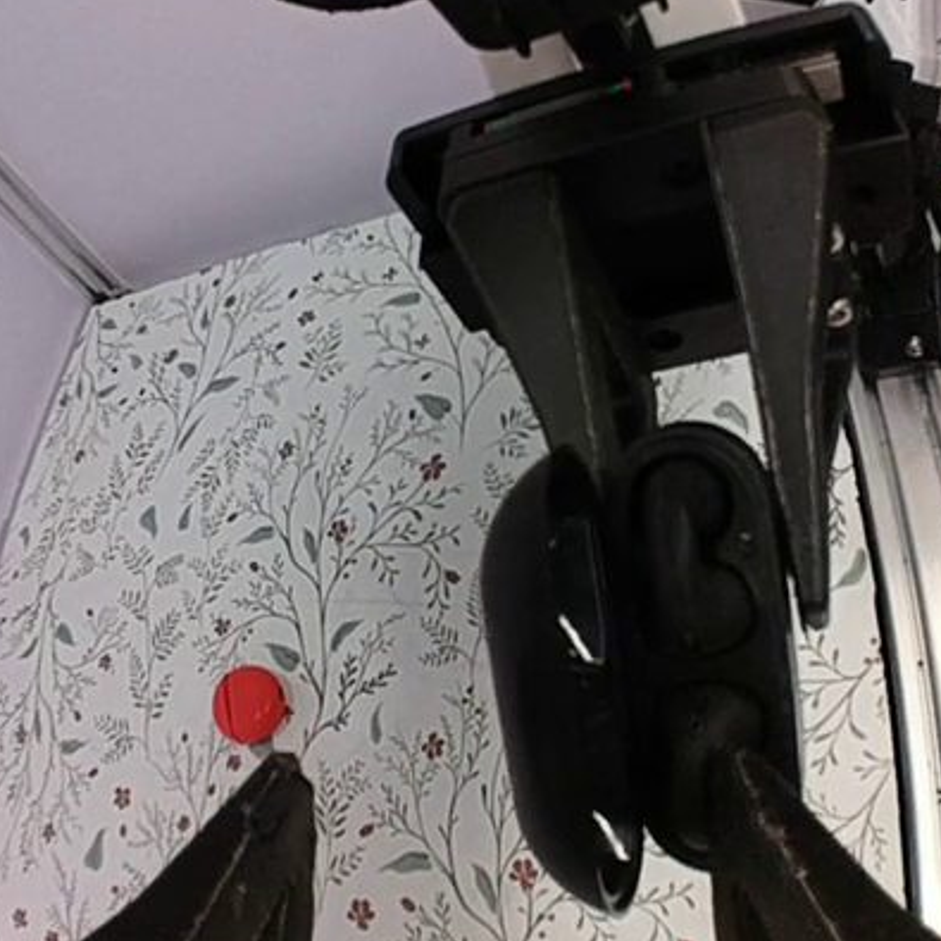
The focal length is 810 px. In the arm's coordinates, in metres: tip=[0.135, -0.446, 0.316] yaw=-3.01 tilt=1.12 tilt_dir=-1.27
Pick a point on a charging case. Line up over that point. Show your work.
Charging case: pixel (541, 725)
Where the gripper would land: (512, 791)
Offset right in the image: about 0.006 m
Offset up in the image: about 0.007 m
Image right, in the arm's axes = (cos(yaw), sin(yaw)) = (cos(-3.01), sin(-3.01)) = (-0.991, -0.131)
Image up, in the arm's axes = (-sin(yaw), cos(yaw)) = (0.131, -0.991)
Move = offset right * image right + offset up * image up = 0.006 * (-0.991, -0.131) + 0.007 * (0.131, -0.991) = (-0.005, -0.008) m
New position = tip + move = (0.135, -0.446) + (-0.005, -0.008) = (0.130, -0.454) m
Distance to move = sqrt((-0.005)^2 + (-0.008)^2) = 0.009 m
Lined up before the move (within 0.02 m)? 0.009 < 0.02, so yes
